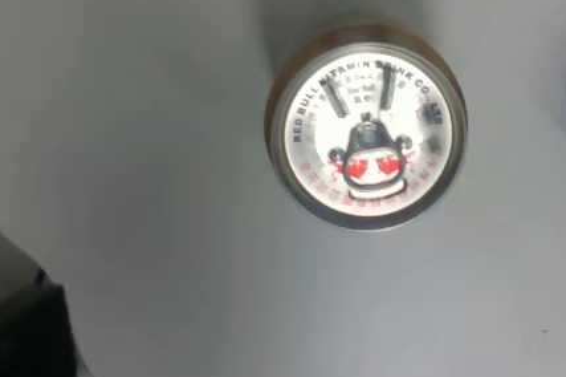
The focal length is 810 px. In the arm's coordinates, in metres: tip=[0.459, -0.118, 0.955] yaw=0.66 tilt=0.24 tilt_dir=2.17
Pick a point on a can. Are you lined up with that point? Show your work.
Can: pixel (367, 125)
Going straight down, the gripper lands at: (371, 175)
Error right in the image: about -0.002 m
Error up in the image: about 0.015 m
Image right, in the arm's axes = (cos(yaw), sin(yaw)) = (cos(0.66), sin(0.66)) = (0.790, 0.613)
Image up, in the arm's axes = (-sin(yaw), cos(yaw)) = (-0.613, 0.790)
Move = error right * image right + error up * image up = -0.002 * (0.790, 0.613) + 0.015 * (-0.613, 0.790) = (-0.011, 0.011) m
Goal = tip + move = (0.459, -0.118) + (-0.011, 0.011) = (0.448, -0.107) m
Length of the move = sqrt((-0.011)^2 + 0.011^2) = 0.016 m
Lined up (within 0.02 m)? 0.016 < 0.02, so yes
